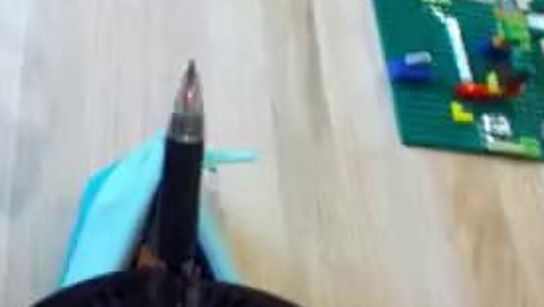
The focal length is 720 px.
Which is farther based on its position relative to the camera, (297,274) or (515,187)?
(515,187)

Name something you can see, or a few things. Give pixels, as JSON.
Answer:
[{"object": "bag", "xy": [113, 222]}]

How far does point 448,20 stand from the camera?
0.67m

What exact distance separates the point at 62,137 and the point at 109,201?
88 millimetres

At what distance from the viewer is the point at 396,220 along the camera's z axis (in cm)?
53.5

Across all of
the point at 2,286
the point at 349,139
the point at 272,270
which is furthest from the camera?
the point at 349,139

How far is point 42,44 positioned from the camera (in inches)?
19.73

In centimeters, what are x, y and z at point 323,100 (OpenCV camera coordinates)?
(3.8, -4.0, 57.1)

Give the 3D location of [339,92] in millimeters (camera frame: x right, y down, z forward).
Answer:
(50, -47, 582)

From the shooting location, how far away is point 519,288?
1.790 ft

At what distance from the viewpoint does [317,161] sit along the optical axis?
0.54 meters

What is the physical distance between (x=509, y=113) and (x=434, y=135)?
0.08 m

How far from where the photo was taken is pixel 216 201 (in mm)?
487

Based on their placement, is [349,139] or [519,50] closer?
[349,139]

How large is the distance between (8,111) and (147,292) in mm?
332

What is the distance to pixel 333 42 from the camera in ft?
2.00

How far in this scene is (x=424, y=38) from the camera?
0.64 m

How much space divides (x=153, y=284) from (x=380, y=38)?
489mm
